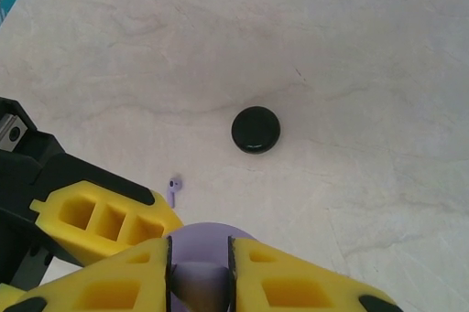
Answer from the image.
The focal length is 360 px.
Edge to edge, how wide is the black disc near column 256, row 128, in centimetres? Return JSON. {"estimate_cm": 4.7}
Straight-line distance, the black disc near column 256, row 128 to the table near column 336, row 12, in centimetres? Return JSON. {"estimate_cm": 15.9}
